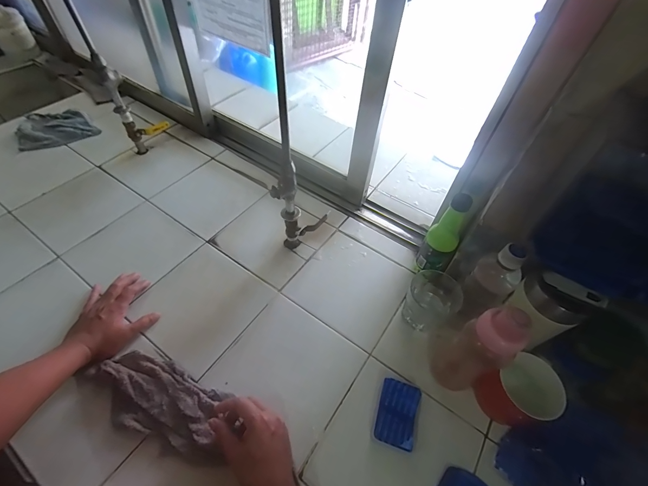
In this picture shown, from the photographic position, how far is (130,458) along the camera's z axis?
42.8 centimetres

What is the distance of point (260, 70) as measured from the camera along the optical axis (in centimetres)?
239.6

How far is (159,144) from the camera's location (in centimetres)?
86.5

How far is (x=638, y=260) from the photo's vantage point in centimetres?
29.7

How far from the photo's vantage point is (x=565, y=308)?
0.40 metres

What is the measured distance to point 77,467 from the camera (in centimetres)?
42.0

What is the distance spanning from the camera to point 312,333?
21.87 inches

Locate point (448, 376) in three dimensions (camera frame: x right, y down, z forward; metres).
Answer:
(0.196, 0.210, 0.488)

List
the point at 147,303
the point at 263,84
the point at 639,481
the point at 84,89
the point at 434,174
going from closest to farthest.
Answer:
the point at 639,481 < the point at 147,303 < the point at 434,174 < the point at 84,89 < the point at 263,84

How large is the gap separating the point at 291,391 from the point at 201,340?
0.18 m

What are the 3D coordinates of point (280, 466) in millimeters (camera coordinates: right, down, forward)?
(-54, 276, 383)

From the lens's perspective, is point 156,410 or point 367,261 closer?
point 156,410

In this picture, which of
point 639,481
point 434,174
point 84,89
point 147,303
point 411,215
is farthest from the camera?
point 84,89

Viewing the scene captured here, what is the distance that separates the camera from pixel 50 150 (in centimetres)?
83.3

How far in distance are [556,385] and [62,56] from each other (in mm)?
1724

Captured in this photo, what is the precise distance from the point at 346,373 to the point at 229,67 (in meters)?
2.42

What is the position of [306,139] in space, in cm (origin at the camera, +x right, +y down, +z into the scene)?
(-5.0, -30.5, 91.0)

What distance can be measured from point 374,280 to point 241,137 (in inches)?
22.19

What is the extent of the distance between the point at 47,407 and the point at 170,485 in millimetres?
223

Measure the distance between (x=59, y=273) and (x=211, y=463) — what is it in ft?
1.59

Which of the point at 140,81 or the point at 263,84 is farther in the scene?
the point at 263,84

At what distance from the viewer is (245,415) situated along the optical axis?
402mm

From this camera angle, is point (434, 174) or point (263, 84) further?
point (263, 84)
